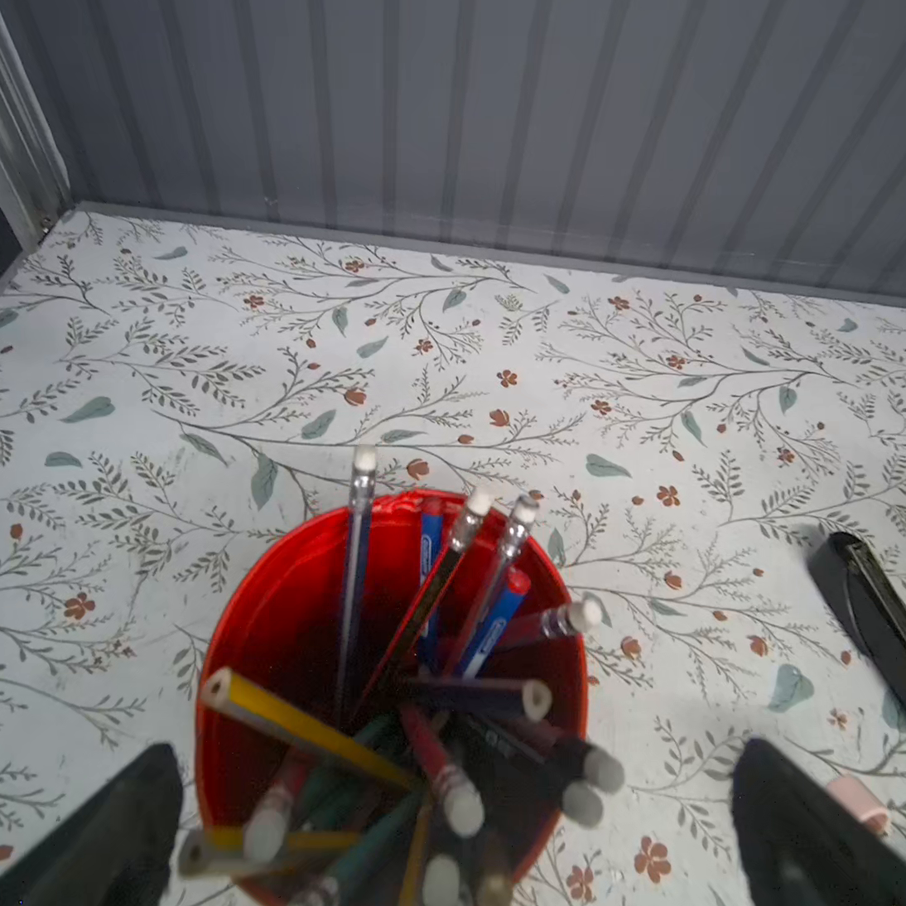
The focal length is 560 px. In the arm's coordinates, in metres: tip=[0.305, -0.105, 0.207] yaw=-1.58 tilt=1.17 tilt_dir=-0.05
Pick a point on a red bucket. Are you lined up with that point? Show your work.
Red bucket: at (275, 638)
Where the gripper would land, going straight down: (440, 803)
Error right in the picture ≈ -0.048 m
Error up in the picture ≈ 0.052 m
Picture right, in the arm's axes = (cos(yaw), sin(yaw)) = (cos(-1.58), sin(-1.58)) = (-0.009, -1.000)
Picture up, in the arm's axes = (-sin(yaw), cos(yaw)) = (1.000, -0.009)
Move = error right · picture right + error up · picture up = -0.048 · (-0.009, -1.000) + 0.052 · (1.000, -0.009) = (0.052, 0.048) m
Goal = tip + move = (0.305, -0.105) + (0.052, 0.048) = (0.357, -0.057) m
Length of the move = √(0.052² + 0.048²) = 0.071 m
Lined up (within 0.02 m)? 0.071 ≥ 0.02, so no
